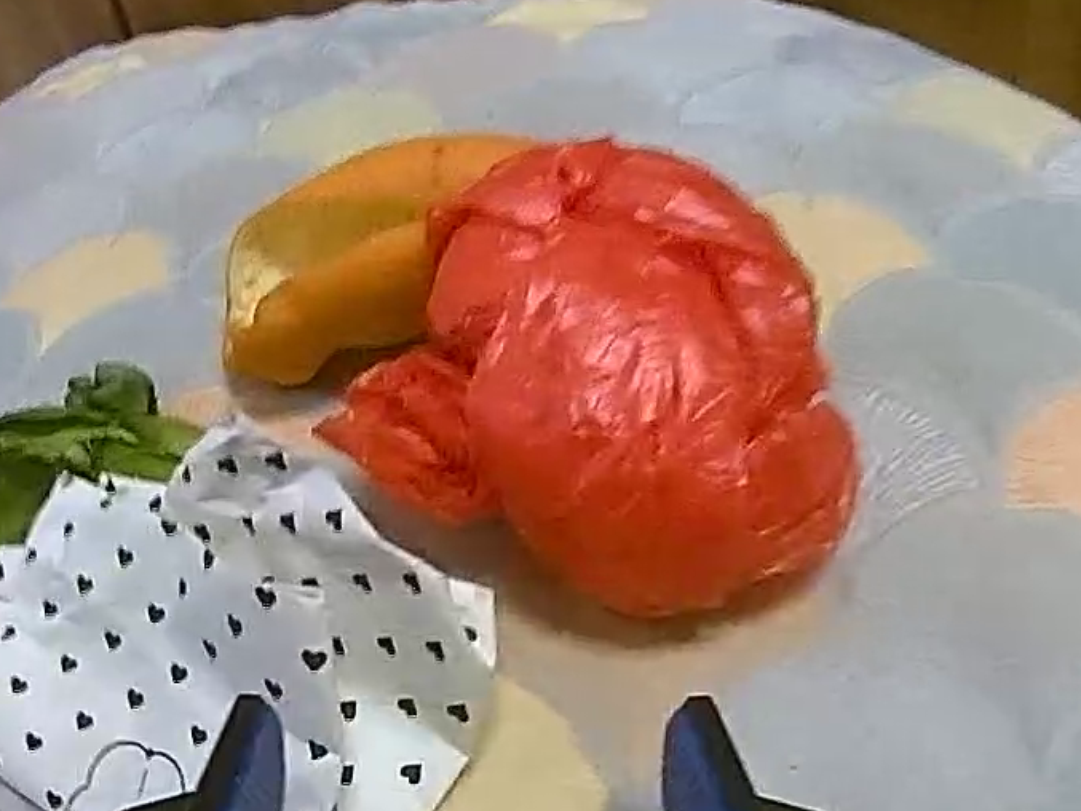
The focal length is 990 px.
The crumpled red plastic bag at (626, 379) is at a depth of 6 inches.
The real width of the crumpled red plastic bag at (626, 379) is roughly 3 inches.
